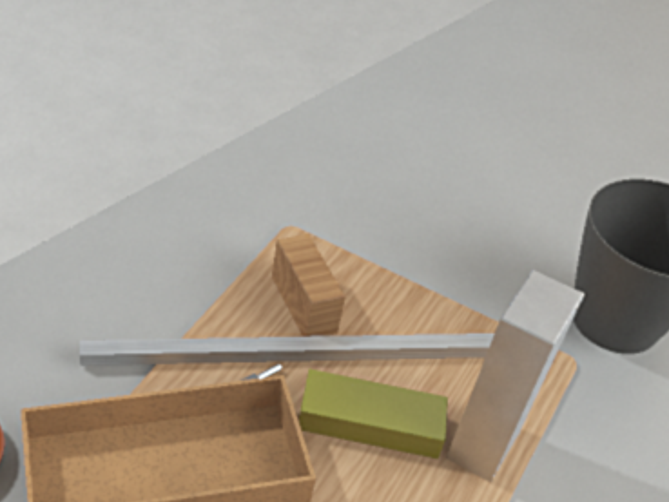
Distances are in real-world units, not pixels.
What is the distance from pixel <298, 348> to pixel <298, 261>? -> roughly 5.7cm
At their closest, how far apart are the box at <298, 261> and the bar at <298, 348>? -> roughly 0.4cm
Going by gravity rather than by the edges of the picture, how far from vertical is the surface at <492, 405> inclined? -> roughly 0°
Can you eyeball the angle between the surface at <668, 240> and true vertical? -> roughly 10°
